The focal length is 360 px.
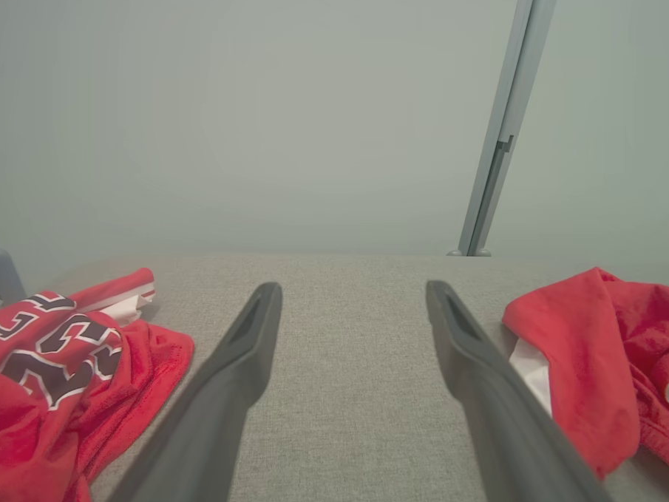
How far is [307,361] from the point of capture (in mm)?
306

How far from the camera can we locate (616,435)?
199 millimetres

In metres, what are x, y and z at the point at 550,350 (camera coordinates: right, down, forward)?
(0.159, 0.073, 0.252)

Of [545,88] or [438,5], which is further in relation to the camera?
[545,88]

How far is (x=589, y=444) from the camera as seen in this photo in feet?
0.639

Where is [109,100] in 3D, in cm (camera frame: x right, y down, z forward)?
(-37.6, -25.2, 63.6)

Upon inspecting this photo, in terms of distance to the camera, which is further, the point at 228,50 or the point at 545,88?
the point at 545,88

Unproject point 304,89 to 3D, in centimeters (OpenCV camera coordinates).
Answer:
(-5.1, -28.5, 65.7)

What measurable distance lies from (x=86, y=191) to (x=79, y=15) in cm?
28.8

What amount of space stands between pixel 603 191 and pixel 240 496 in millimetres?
946

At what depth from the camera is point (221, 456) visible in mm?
65

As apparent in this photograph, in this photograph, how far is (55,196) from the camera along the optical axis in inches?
27.45

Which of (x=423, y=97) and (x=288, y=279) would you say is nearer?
(x=288, y=279)

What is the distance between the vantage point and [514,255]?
869mm

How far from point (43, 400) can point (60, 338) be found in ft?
0.136

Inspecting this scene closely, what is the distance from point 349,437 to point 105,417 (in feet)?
0.530

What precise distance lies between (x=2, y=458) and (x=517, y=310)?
36.6 centimetres

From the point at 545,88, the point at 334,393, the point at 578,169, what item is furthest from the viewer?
the point at 578,169

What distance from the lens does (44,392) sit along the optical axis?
23.7cm

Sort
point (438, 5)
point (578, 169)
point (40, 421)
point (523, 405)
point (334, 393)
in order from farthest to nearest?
point (578, 169)
point (438, 5)
point (334, 393)
point (40, 421)
point (523, 405)

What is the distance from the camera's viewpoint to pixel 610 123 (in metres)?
0.728

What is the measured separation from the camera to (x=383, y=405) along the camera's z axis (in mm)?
268

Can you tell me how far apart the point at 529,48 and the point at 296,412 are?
2.467ft
